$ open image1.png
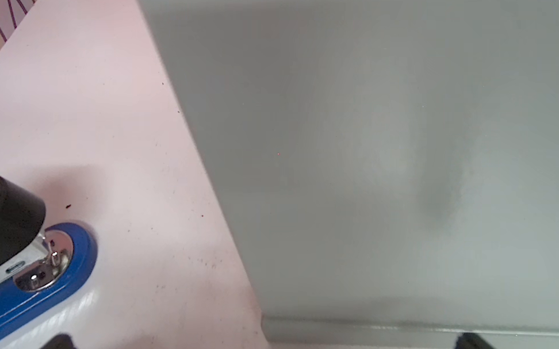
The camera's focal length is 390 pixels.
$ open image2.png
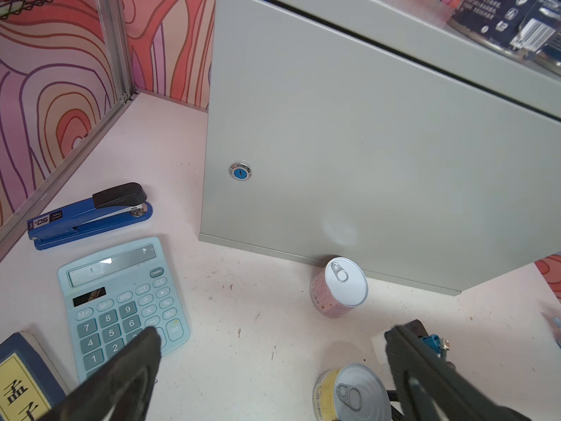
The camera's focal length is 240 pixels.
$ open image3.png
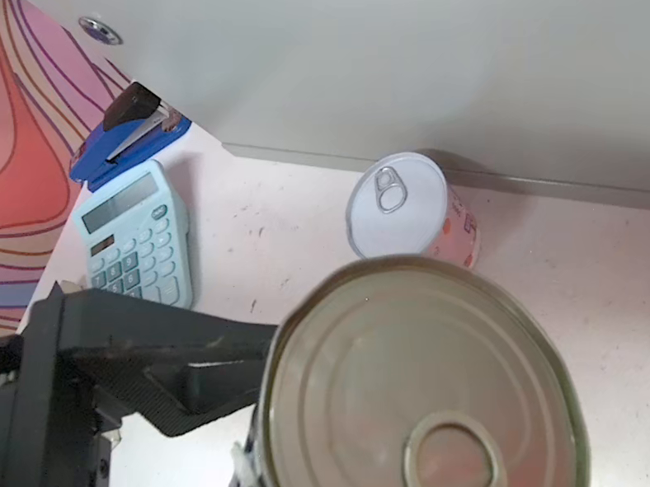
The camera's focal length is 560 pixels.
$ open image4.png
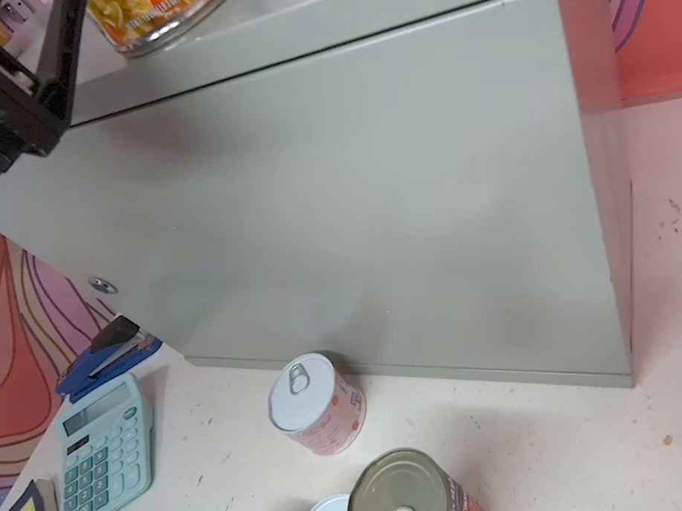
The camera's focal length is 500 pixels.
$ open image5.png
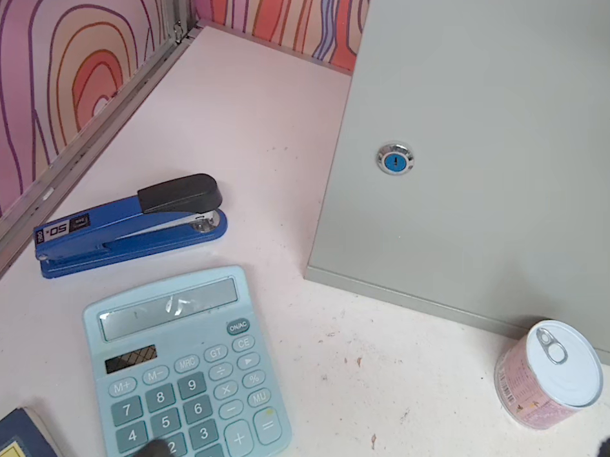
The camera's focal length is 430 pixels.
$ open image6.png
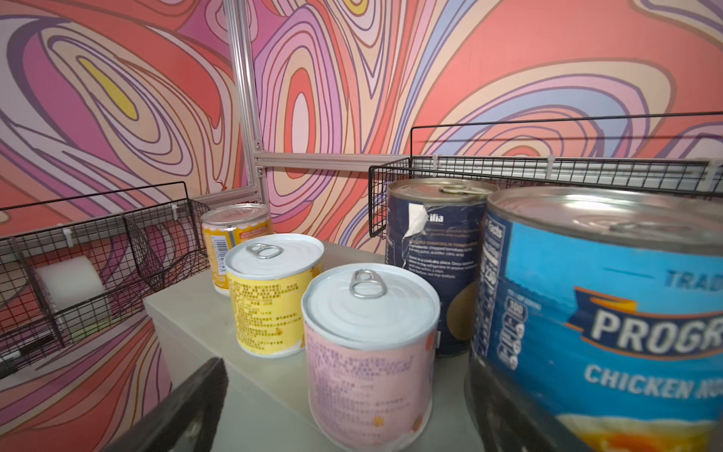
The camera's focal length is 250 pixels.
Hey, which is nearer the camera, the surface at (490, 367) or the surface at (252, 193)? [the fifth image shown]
The surface at (490, 367).
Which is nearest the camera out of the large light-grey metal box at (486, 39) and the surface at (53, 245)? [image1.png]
The large light-grey metal box at (486, 39).
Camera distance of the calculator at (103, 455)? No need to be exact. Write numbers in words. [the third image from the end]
Sixty-five centimetres.
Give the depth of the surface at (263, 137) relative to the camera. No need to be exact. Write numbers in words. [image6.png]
Sixty-seven centimetres.
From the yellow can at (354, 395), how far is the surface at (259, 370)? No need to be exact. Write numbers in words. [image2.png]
Twelve centimetres.
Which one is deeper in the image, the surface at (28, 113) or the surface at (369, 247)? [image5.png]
The surface at (28, 113).
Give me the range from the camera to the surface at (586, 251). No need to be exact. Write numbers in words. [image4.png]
Twenty-seven centimetres.
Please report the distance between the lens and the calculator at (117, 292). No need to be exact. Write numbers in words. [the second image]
Thirty centimetres.
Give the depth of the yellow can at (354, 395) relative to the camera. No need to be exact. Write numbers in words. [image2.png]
Twenty-nine centimetres.
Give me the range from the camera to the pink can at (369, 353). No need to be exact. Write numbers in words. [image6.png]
Eleven centimetres.
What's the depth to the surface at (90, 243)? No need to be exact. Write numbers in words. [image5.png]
Forty centimetres.
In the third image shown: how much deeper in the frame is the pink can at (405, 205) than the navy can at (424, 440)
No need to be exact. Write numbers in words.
Twenty-four centimetres.
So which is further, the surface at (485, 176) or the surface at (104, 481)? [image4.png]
The surface at (104, 481).
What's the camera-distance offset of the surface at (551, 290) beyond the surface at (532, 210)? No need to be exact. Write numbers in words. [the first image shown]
Three centimetres.
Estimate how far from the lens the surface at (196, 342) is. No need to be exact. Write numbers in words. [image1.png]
Seventeen centimetres.
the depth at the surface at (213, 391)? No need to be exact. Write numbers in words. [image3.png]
Twenty centimetres.
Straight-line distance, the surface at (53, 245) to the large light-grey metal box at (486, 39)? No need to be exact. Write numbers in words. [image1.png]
Nineteen centimetres.
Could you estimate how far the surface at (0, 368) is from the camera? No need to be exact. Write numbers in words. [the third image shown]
Seventeen centimetres.
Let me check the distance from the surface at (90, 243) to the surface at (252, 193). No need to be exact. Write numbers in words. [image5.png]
Sixteen centimetres.
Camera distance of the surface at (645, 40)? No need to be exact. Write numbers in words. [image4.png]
Fifty-three centimetres.
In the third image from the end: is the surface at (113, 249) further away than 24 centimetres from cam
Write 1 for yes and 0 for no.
1
